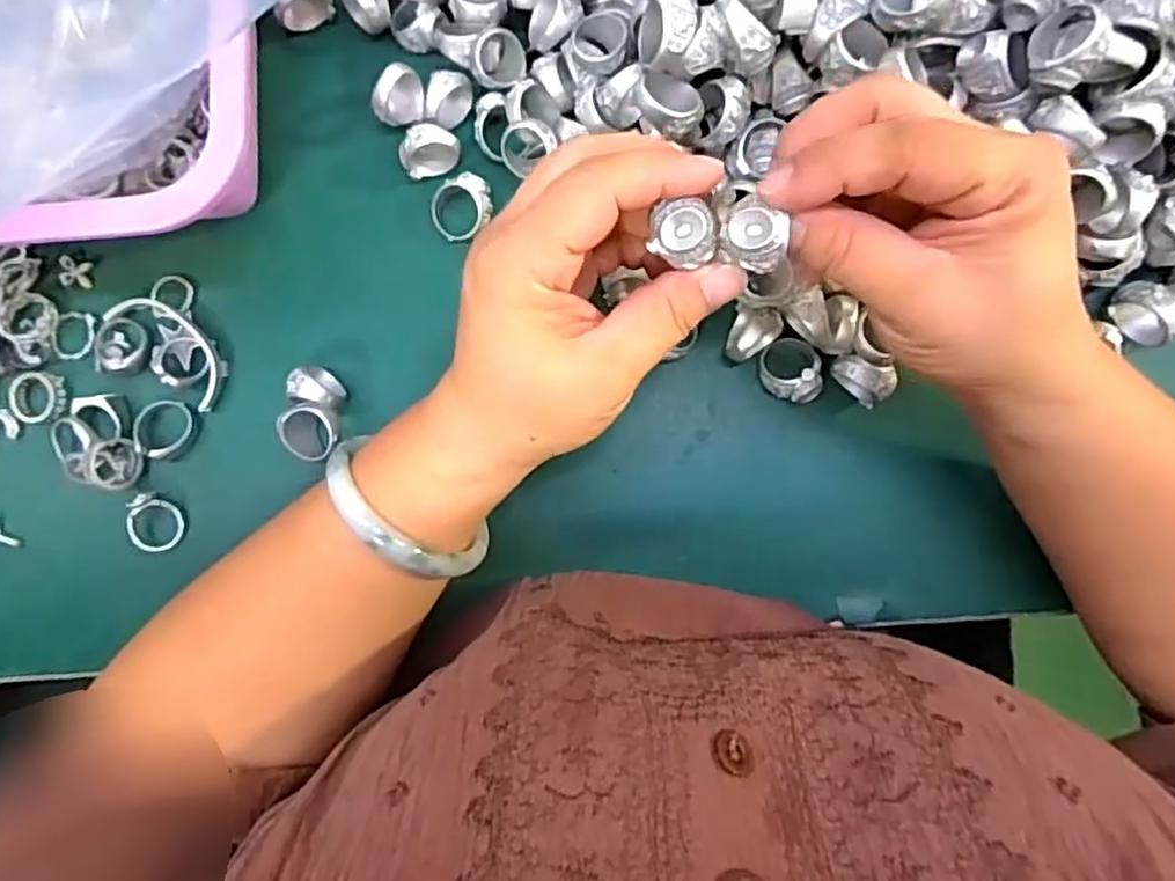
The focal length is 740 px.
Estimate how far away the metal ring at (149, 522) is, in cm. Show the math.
Endpoints: (125, 522), (187, 522)
Actual size ≈ 2.8 cm
Apparent size = 187 - 125 = 62 px
Depth = focal length × actual size / apparent size = 740 × 2.8 / 62 = 33.4 cm
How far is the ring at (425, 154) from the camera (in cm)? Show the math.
Endpoints: (398, 151), (461, 151)
Actual size ≈ 2.8 cm
Apparent size = 461 - 398 = 63 px
Depth = focal length × actual size / apparent size = 740 × 2.8 / 63 = 32.9 cm
